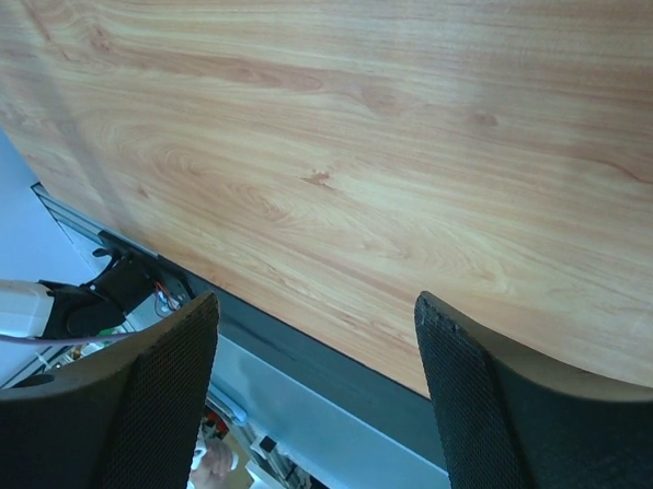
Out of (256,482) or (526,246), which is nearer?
(526,246)

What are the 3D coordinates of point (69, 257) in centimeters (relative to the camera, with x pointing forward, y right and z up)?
(81.4, -50.2, -2.6)

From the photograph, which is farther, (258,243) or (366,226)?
(258,243)

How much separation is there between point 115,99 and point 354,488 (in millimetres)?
694

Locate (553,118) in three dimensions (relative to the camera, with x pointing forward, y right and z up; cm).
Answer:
(15.6, 8.4, 4.6)

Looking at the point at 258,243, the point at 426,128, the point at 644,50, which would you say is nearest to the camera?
the point at 644,50

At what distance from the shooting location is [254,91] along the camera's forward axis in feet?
0.792

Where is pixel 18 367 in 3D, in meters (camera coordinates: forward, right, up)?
(0.792, -0.588, -0.234)

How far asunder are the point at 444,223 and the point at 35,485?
19.8 centimetres

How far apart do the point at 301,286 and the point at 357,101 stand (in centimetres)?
19.5

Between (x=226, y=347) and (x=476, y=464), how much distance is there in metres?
0.570

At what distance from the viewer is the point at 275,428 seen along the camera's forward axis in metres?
0.781

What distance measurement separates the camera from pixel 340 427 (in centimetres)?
54.2

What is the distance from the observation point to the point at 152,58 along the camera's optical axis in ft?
0.912

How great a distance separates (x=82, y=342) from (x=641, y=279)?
1.801 feet

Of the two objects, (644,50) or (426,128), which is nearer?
(644,50)

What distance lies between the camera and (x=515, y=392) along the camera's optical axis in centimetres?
7.5

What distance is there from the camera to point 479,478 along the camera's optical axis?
92 millimetres

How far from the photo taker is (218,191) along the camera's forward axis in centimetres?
34.5

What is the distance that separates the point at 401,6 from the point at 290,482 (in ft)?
3.504

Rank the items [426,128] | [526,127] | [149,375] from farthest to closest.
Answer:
1. [426,128]
2. [526,127]
3. [149,375]

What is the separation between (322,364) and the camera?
444mm

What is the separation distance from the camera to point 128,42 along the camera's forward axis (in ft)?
0.925
